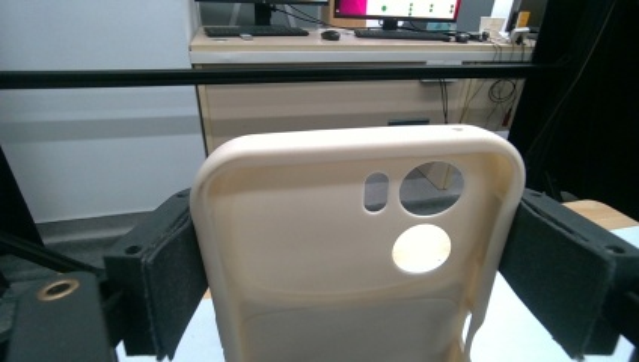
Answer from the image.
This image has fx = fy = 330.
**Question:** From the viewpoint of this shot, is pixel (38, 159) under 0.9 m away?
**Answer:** no

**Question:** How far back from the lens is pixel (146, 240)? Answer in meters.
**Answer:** approx. 0.067 m

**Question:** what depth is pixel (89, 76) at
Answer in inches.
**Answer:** approx. 33.4 in

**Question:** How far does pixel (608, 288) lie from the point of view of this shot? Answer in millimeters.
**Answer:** approx. 61 mm

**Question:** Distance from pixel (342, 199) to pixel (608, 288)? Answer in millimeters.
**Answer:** approx. 54 mm

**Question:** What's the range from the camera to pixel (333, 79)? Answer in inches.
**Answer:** approx. 39.7 in

